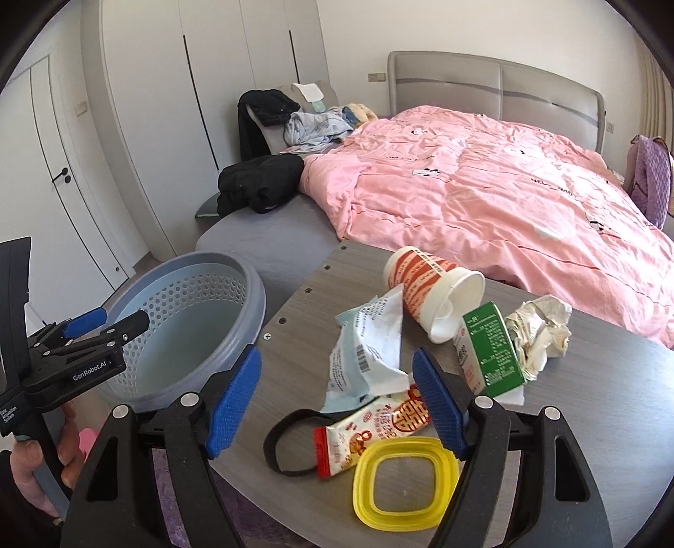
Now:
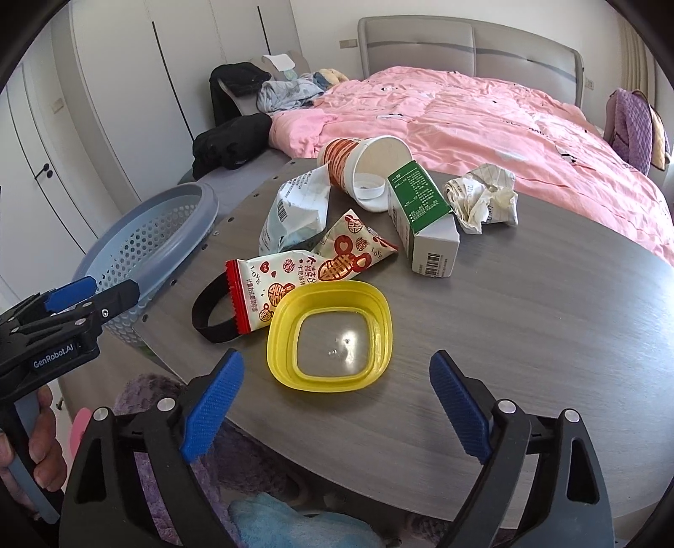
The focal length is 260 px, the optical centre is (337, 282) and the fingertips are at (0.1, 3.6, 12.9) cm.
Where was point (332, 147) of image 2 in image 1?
[405, 266]
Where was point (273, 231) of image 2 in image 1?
[351, 378]
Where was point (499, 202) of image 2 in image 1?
[556, 344]
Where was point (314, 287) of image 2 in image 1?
[391, 441]
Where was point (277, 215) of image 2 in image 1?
[357, 362]
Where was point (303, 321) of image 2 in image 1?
[378, 465]
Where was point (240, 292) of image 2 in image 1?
[325, 451]
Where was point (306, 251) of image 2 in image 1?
[382, 399]
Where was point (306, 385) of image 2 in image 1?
[382, 523]
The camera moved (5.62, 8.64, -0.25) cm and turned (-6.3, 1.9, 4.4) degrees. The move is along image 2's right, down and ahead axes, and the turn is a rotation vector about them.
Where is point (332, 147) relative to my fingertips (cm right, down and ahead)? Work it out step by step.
Match in image 1: (405, 266)
Lens distortion: too large to triangulate
Estimated depth: about 22.7 cm
Right of the camera: about -0.5 cm
Down from the camera: about -13.0 cm
From the fingertips = (right, down, depth) - fingertips = (-0.5, -13.0, 22.7) - (0.1, 3.6, 12.9) = (-0.6, -16.6, 9.8) cm
Between the fingers? no
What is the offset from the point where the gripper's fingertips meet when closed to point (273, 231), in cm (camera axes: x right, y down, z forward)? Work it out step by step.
Match in image 1: (351, 378)
Lens distortion: small
Without the rotation = (351, 378) rotated by (6.3, -1.9, -4.4) degrees = (348, 346)
Shift in y = 346 - 231 = 115 px
Pixels from centre = 346 - 282 = 64 px
Depth = (focal length * move down - pixels from centre * move ahead) / shift = (260 * 8.64 - 64 * (-0.25)) / 115 = (2246.4 - (-16)) / 115 = 2262.4 / 115 = 19.7 cm
Right of the camera: about -5.0 cm
Down from the camera: about -4.0 cm
From the fingertips = (right, down, depth) - fingertips = (-5.0, -4.0, 19.7) - (0.1, 3.6, 12.9) = (-5.1, -7.6, 6.8) cm
Between the fingers? no
